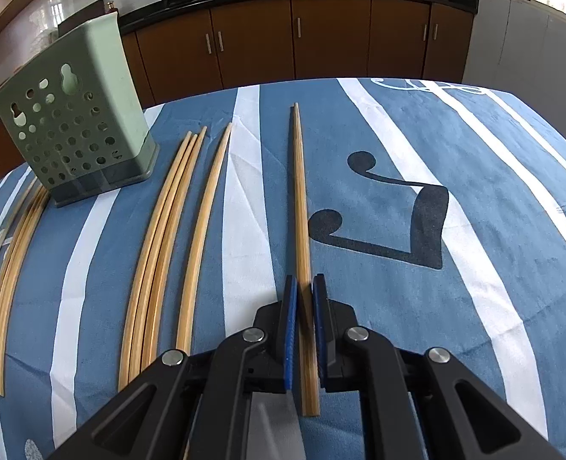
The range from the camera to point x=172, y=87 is 44.5 inches.
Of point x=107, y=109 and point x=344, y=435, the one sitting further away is point x=107, y=109.
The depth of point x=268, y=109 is 10.2 inches.
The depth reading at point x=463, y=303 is 4.5 inches.
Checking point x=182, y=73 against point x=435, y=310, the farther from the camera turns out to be point x=182, y=73.
